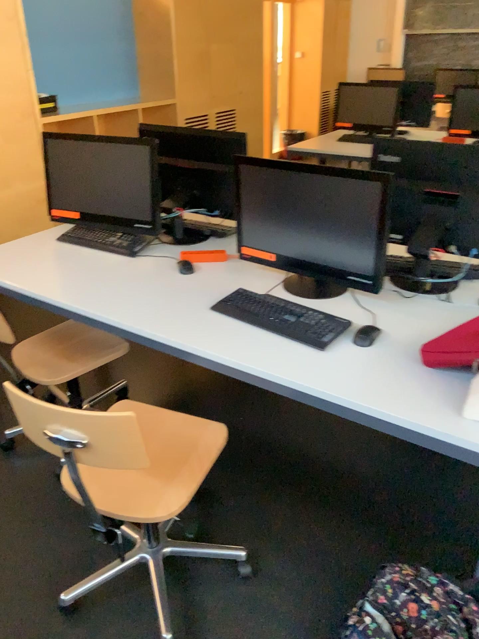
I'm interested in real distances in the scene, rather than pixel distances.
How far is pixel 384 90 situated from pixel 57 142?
10.5 feet

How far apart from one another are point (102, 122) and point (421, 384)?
142 inches

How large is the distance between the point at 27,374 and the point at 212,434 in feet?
2.95

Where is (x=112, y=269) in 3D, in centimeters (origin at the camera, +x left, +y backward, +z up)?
(51, -216, 17)

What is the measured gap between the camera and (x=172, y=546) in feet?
5.43

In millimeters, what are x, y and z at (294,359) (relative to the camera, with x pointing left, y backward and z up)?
(-160, -1518, -134)

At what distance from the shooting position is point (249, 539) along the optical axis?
183cm

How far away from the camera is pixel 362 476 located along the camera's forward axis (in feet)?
6.84

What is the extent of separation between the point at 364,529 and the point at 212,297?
98 centimetres

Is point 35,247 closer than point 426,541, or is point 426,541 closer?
point 426,541

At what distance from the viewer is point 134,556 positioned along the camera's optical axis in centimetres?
160

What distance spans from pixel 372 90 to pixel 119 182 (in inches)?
123

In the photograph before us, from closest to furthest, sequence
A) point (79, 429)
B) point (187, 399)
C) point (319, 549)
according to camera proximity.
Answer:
point (79, 429), point (319, 549), point (187, 399)

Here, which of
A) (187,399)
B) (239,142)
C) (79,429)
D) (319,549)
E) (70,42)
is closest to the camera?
(79,429)

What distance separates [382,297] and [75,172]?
1420 millimetres

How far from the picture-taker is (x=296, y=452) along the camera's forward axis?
2.23 metres

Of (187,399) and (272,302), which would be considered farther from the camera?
(187,399)

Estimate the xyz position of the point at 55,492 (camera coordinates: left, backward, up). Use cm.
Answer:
(71, -205, -69)

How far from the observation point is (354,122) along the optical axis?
4.68m

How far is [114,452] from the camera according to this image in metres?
1.21

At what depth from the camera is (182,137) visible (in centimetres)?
239

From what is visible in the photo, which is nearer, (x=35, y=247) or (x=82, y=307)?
(x=82, y=307)

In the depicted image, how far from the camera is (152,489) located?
144 centimetres
